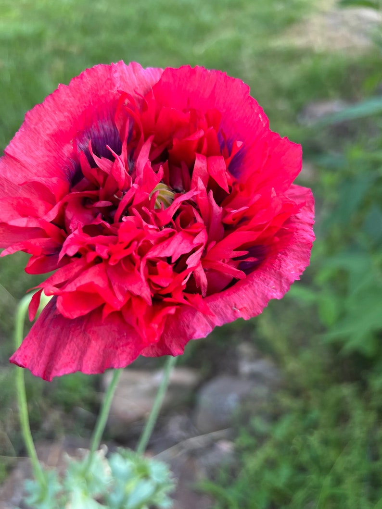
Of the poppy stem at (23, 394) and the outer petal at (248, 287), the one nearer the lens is the outer petal.
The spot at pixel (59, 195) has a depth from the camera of 0.286 m.
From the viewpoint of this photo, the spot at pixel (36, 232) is 0.286 m away.
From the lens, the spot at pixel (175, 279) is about 0.275 m away.
